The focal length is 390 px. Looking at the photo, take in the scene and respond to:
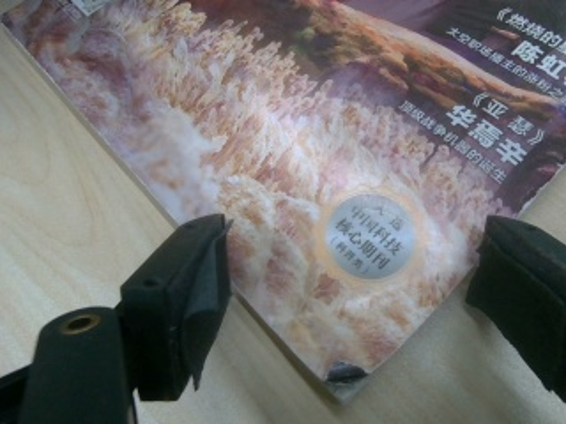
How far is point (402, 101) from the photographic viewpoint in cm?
12.2

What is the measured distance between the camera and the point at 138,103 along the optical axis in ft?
0.46

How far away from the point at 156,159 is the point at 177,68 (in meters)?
0.04

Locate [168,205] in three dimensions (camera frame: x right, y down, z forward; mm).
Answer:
(-35, -2, 123)

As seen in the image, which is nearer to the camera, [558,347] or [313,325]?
[558,347]

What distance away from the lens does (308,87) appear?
0.13 meters

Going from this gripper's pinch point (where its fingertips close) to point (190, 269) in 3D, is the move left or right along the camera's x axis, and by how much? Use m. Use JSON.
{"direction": "left", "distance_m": 0.036}

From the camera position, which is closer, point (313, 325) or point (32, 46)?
point (313, 325)

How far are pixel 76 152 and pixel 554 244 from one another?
0.463ft

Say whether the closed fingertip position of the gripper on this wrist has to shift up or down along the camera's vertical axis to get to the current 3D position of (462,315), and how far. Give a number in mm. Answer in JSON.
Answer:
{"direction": "down", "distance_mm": 20}

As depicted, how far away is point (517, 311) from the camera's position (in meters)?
0.07

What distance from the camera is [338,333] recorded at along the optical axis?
0.337 feet

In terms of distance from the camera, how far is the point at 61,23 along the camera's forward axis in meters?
0.16

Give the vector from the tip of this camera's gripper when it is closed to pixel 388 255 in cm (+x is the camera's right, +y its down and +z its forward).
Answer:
(1.1, 0.4, -0.4)

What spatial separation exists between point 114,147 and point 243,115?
45 mm

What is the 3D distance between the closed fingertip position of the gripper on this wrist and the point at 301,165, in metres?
0.03

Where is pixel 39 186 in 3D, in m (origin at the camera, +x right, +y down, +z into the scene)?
(-0.080, -0.008, 0.133)

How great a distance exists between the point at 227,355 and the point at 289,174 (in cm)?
5.6

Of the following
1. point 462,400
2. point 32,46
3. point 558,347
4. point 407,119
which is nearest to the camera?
point 558,347

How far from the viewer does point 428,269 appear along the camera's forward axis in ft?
0.34

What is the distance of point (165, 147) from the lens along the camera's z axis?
0.431 ft

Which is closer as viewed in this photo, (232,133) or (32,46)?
(232,133)

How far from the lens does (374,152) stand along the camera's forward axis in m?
0.12

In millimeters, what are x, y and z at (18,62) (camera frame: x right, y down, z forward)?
(-99, -57, 154)

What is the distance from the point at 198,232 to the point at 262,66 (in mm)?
76

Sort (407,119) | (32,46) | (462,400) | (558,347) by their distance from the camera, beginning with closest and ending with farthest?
1. (558,347)
2. (462,400)
3. (407,119)
4. (32,46)

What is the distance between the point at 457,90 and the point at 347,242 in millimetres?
62
